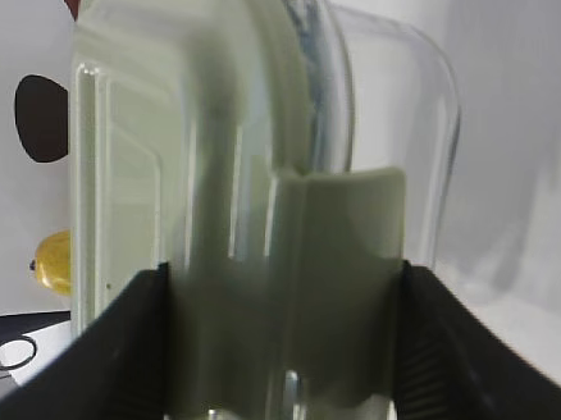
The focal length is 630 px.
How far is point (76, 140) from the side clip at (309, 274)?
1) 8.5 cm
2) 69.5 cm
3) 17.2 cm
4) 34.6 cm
1
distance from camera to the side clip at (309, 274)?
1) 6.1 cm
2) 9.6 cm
2
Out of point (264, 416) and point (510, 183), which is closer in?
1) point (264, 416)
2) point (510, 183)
1
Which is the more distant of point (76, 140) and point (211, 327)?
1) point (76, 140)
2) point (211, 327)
1
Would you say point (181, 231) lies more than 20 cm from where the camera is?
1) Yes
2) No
2
